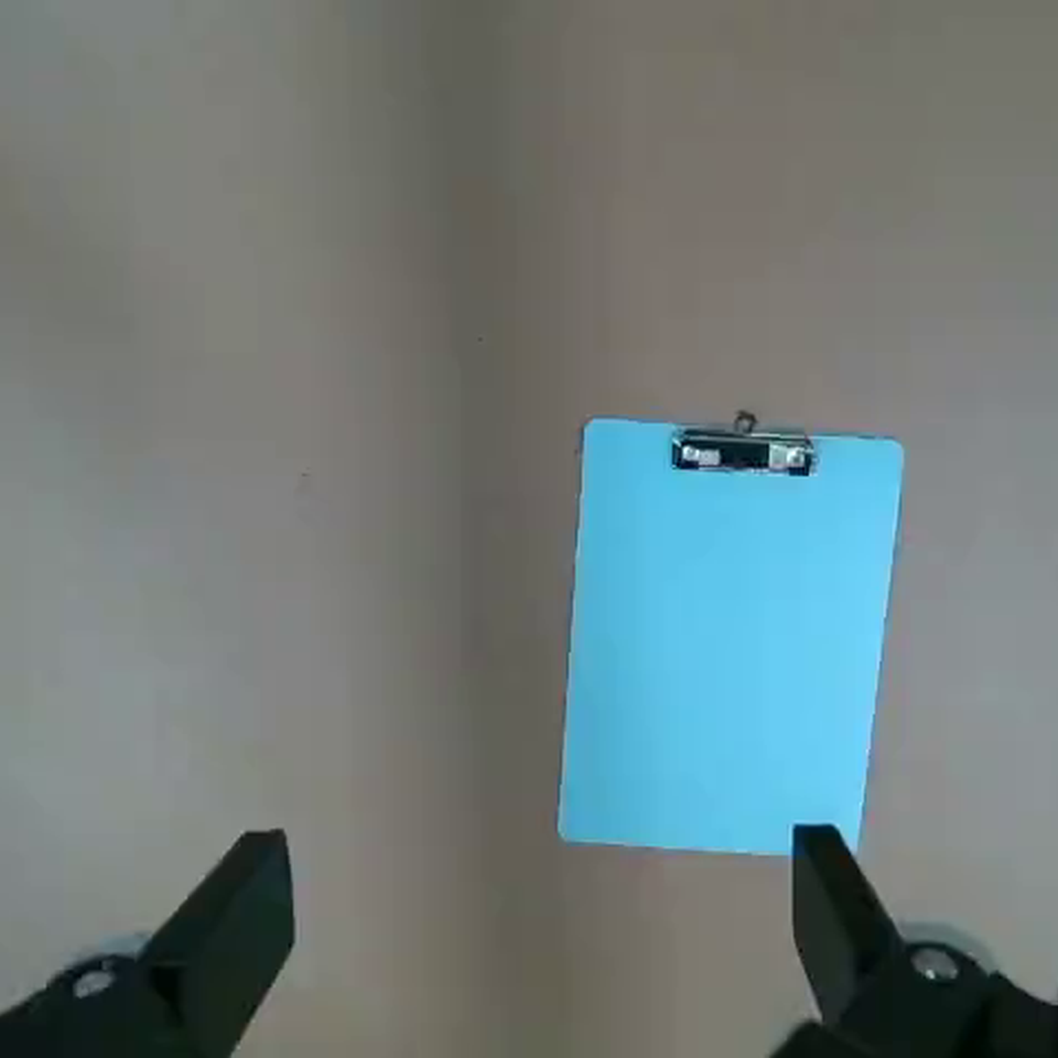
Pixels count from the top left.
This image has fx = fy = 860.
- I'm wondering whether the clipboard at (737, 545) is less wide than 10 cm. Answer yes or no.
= no
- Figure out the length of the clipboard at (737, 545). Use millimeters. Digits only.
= 321
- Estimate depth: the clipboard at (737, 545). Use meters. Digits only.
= 0.601
